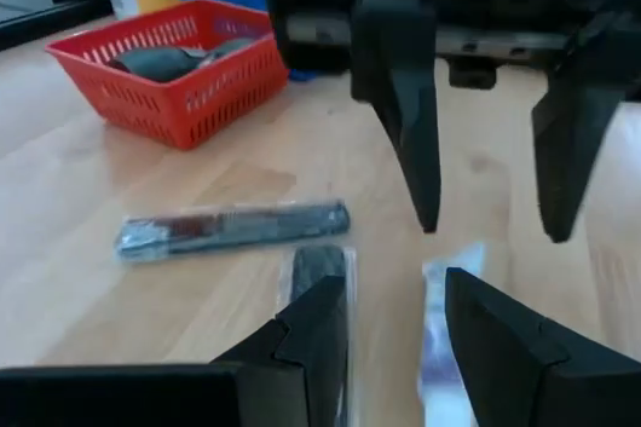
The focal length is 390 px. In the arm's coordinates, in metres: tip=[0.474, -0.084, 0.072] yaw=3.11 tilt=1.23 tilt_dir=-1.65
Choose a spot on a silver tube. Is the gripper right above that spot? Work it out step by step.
Silver tube: pixel (437, 333)
Going straight down, the gripper lands at: (362, 404)
Offset right in the image ≈ 0.035 m
Offset up in the image ≈ 0.032 m
Image right, in the arm's axes = (cos(yaw), sin(yaw)) = (cos(3.11), sin(3.11)) = (-1.000, 0.032)
Image up, in the arm's axes = (-sin(yaw), cos(yaw)) = (-0.032, -1.000)
Move = offset right × image right + offset up × image up = 0.035 × (-1.000, 0.032) + 0.032 × (-0.032, -1.000) = (-0.036, -0.031) m
New position = tip + move = (0.474, -0.084) + (-0.036, -0.031) = (0.438, -0.115) m
Distance to move = √((-0.036)² + (-0.031)²) = 0.048 m
Lined up (within 0.02 m)? 0.048 ≥ 0.02, so no
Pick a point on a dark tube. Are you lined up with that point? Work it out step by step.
Dark tube: pixel (235, 228)
Going straight down, the gripper lands at: (362, 404)
Offset right in the image ≈ -0.072 m
Offset up in the image ≈ 0.095 m
Image right, in the arm's axes = (cos(yaw), sin(yaw)) = (cos(3.11), sin(3.11)) = (-1.000, 0.032)
Image up, in the arm's axes = (-sin(yaw), cos(yaw)) = (-0.032, -1.000)
Move = offset right × image right + offset up × image up = -0.072 × (-1.000, 0.032) + 0.095 × (-0.032, -1.000) = (0.069, -0.097) m
New position = tip + move = (0.474, -0.084) + (0.069, -0.097) = (0.543, -0.181) m
Distance to move = √(0.069² + (-0.097)²) = 0.119 m
Lined up (within 0.02 m)? 0.119 ≥ 0.02, so no
